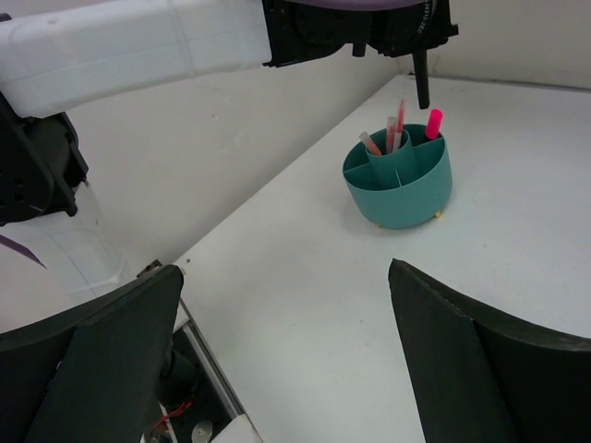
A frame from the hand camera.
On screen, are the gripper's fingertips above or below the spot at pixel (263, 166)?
In the photo, the gripper's fingertips are below the spot at pixel (263, 166).
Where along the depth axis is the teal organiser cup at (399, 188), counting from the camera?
It's about 47.0 centimetres away.
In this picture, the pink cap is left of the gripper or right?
The answer is right.
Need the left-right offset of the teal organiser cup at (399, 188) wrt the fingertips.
Something like 13.8 centimetres to the right.
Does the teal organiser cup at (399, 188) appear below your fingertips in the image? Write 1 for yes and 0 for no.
0.
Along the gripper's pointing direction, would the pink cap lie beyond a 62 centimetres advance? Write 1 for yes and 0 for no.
0
